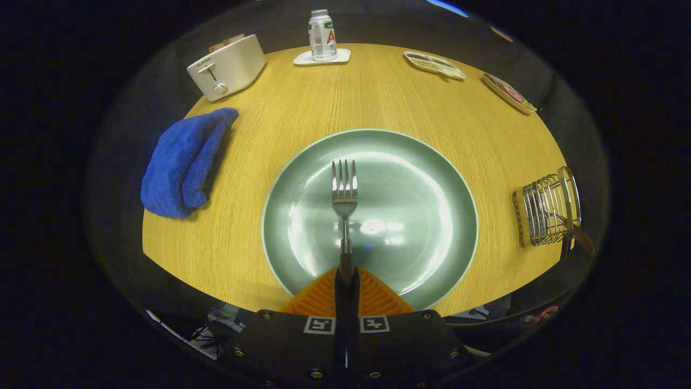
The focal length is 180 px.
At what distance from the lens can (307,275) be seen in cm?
13.9

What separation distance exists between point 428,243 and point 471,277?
7.7 centimetres

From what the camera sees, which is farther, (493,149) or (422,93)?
(422,93)

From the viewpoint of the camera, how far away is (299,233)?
0.152 meters

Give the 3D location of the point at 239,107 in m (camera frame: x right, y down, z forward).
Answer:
(-0.191, -0.189, 0.222)

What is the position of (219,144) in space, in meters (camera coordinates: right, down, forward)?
(-0.163, -0.082, 0.166)

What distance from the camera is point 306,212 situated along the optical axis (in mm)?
157

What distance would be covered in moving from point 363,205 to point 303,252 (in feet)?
0.239

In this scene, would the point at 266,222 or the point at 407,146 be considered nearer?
the point at 266,222

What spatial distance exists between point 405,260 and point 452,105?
0.981 feet

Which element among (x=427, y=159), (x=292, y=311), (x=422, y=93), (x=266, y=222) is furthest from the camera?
(x=422, y=93)

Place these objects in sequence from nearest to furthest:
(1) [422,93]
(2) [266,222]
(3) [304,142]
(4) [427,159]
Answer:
1. (2) [266,222]
2. (4) [427,159]
3. (3) [304,142]
4. (1) [422,93]

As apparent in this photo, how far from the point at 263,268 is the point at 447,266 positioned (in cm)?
17.6

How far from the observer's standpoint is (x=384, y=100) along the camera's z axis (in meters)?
0.219

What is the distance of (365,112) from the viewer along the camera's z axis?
208mm

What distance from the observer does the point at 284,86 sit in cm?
23.6

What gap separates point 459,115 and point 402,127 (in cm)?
12.5

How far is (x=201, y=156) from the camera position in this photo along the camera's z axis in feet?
0.484

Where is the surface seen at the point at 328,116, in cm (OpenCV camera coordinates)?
(-2.7, -12.6, 20.5)

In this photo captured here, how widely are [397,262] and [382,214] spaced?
52mm

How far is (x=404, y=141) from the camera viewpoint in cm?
15.8

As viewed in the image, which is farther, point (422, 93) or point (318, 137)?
point (422, 93)

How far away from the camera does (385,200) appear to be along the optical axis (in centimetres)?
16.2
